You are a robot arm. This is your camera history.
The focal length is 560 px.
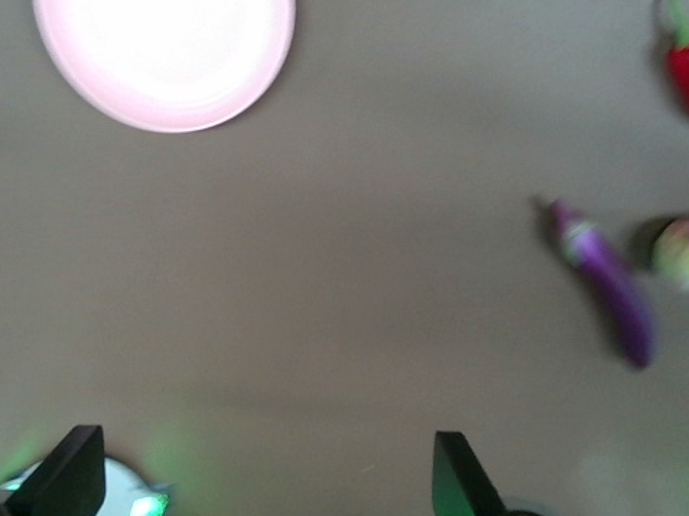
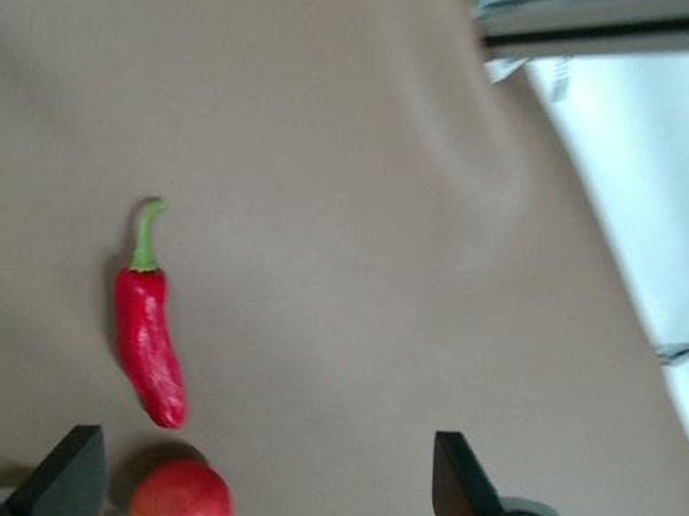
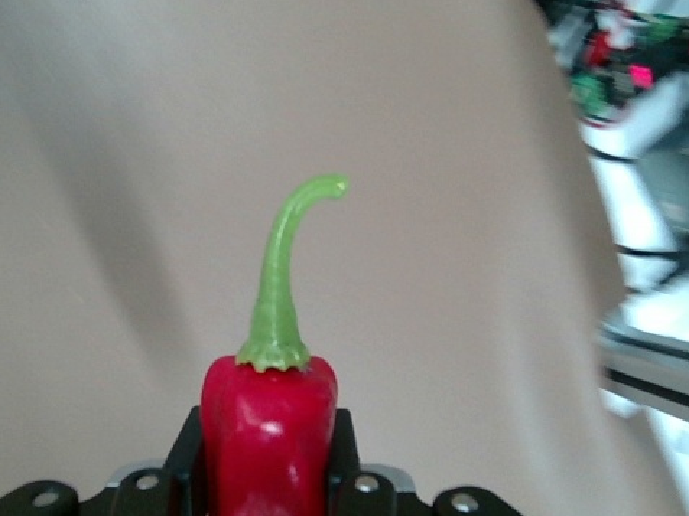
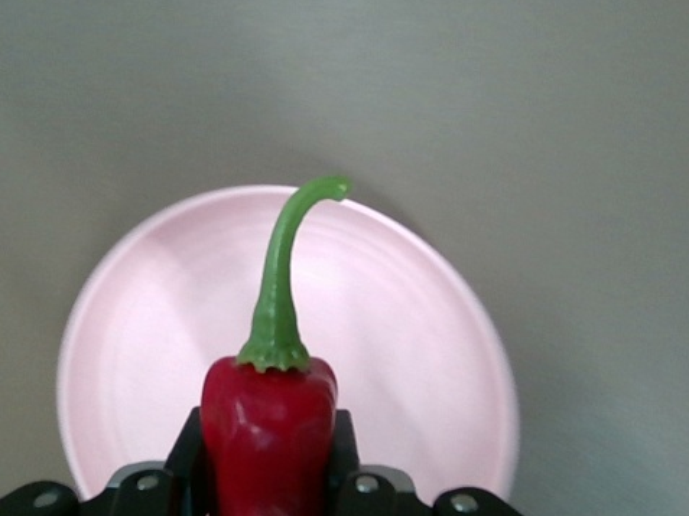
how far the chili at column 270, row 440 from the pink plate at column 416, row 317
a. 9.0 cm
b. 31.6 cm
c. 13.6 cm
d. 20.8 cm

c. 13.6 cm

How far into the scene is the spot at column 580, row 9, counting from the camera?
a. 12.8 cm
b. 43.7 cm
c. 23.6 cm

c. 23.6 cm

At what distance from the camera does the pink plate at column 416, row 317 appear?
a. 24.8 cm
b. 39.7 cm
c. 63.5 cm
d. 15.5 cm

a. 24.8 cm

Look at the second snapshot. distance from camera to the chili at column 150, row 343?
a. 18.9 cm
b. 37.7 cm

b. 37.7 cm

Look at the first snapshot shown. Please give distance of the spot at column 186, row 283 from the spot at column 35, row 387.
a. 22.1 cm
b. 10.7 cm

a. 22.1 cm

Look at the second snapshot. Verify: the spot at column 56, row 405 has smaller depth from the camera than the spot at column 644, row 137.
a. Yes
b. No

a. Yes

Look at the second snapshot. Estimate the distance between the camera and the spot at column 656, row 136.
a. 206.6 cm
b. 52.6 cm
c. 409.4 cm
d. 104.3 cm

b. 52.6 cm

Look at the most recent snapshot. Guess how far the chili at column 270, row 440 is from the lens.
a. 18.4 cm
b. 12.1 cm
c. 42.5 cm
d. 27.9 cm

b. 12.1 cm

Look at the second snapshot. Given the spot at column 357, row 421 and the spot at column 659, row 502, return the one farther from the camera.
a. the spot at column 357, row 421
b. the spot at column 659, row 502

b. the spot at column 659, row 502

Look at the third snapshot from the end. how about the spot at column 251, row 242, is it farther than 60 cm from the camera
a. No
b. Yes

a. No

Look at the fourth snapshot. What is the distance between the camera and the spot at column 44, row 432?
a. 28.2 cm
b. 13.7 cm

a. 28.2 cm

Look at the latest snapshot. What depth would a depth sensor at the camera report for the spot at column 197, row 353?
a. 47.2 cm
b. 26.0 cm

b. 26.0 cm

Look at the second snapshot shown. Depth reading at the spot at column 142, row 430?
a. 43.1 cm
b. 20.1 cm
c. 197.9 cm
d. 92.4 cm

a. 43.1 cm

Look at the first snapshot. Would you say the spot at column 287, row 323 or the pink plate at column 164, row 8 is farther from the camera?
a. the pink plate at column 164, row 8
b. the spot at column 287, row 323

b. the spot at column 287, row 323

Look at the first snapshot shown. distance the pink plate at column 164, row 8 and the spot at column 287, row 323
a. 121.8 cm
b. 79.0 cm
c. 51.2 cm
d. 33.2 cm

d. 33.2 cm

